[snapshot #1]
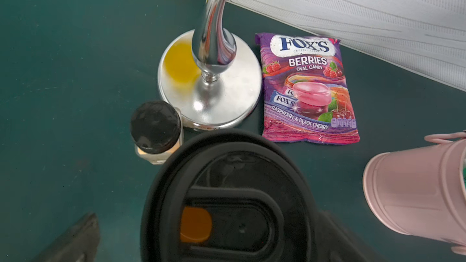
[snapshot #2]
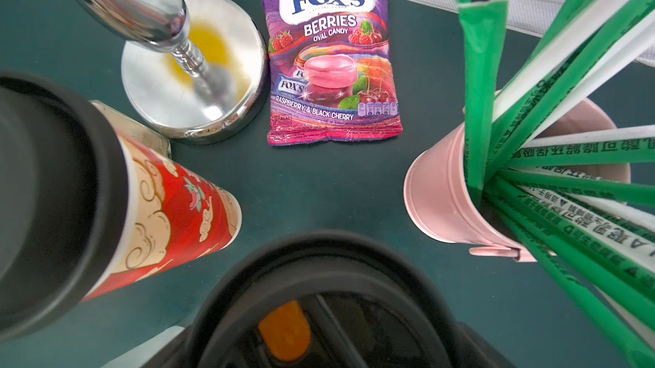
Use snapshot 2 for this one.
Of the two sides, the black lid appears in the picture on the left.
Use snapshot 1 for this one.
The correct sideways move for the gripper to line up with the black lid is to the left.
